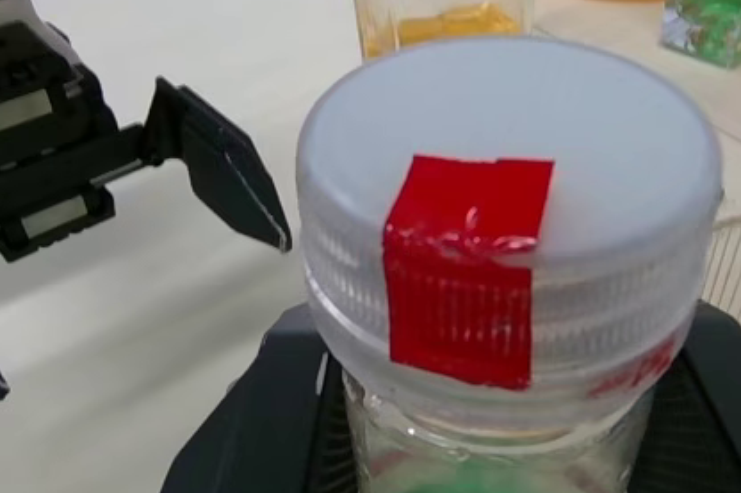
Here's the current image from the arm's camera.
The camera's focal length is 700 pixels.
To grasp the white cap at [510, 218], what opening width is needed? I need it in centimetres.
About 3.5cm.
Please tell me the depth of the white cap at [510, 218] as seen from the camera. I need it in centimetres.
About 5.4cm.
